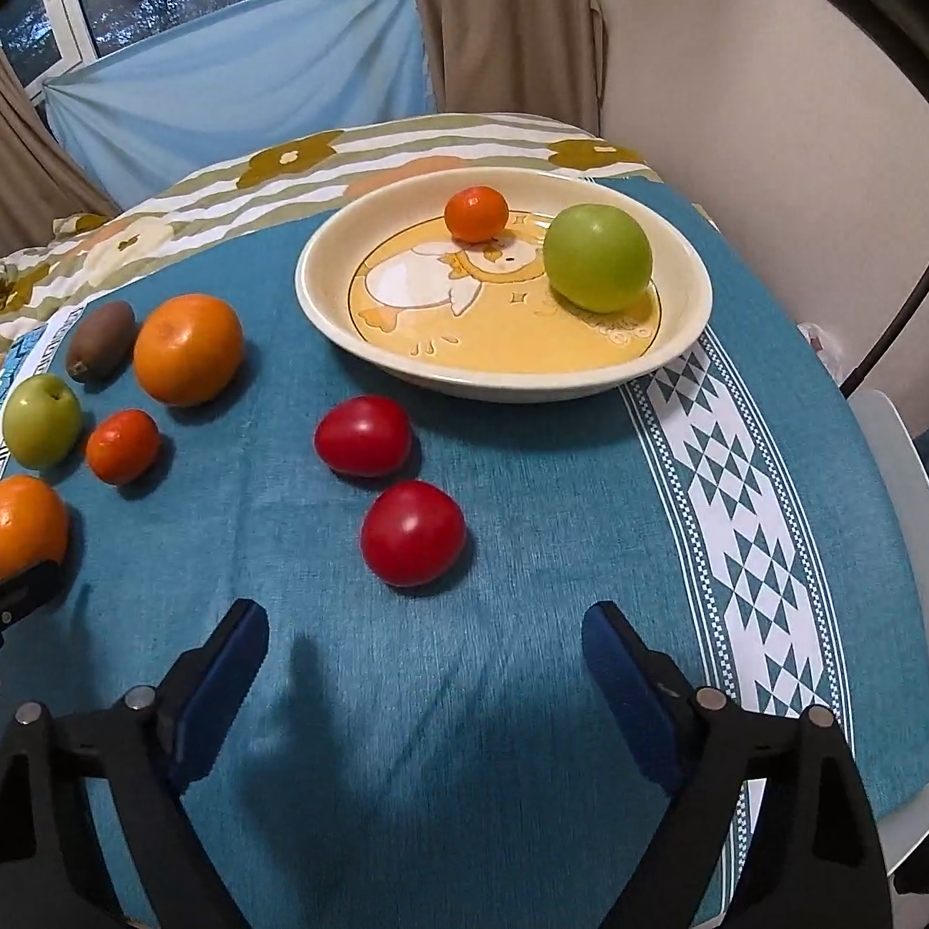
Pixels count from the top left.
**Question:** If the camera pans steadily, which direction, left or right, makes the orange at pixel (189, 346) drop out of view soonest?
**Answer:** right

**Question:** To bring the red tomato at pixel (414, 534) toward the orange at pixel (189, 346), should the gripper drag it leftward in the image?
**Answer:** yes

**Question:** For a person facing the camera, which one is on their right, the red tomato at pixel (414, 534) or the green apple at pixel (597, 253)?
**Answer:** the red tomato

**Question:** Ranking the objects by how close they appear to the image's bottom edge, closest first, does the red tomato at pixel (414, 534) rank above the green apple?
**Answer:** yes

